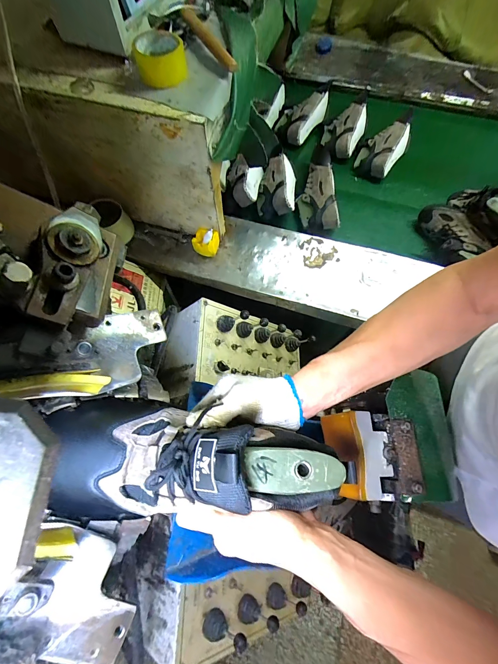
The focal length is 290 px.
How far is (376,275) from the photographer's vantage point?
2.697 ft

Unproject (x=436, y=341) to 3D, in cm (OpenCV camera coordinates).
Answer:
(22.0, 1.2, 34.2)

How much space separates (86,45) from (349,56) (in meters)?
1.167

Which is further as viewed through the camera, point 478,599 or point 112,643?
point 478,599

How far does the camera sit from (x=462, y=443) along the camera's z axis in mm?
435

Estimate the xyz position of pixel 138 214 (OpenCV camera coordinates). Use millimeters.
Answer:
(-326, -347, 857)

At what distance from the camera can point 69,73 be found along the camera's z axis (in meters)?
0.600

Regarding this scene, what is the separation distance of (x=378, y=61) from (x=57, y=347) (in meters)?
1.725

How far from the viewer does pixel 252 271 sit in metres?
0.822

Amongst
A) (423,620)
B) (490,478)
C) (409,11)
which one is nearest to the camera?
(423,620)

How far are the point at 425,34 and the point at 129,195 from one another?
1.616 meters

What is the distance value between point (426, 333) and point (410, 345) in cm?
2.2

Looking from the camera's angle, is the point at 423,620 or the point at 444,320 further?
the point at 444,320

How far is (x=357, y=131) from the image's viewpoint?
1066mm

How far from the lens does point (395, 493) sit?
1.170ft

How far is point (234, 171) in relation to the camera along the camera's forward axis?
93.6 cm

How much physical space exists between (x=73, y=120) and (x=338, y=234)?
2.445 feet

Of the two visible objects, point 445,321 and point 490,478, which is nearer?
point 445,321

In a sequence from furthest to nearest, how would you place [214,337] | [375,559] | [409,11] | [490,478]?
[409,11] > [214,337] > [490,478] > [375,559]

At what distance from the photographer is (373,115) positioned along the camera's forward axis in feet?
3.578

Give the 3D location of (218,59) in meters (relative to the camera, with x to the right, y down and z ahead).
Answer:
(-0.063, -0.562, 0.600)

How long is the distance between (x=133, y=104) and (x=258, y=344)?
567mm

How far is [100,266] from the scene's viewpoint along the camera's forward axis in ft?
0.978
